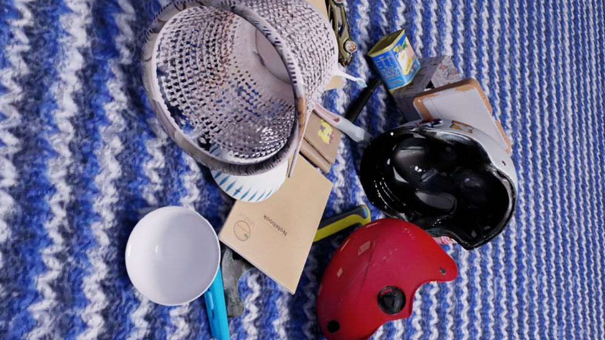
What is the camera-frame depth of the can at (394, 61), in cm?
110.2
